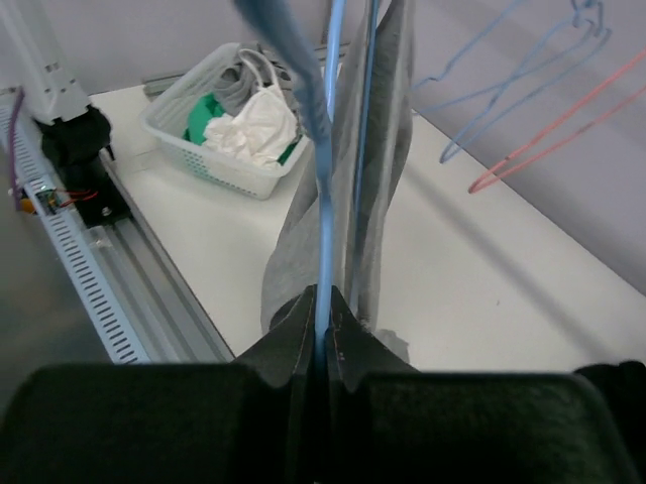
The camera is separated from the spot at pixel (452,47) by 34.9 in.
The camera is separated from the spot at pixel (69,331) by 20.0 in.
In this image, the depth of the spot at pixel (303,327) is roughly 3.9 in.
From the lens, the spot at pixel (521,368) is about 24.1 in away.
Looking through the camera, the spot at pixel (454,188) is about 33.2 in away.
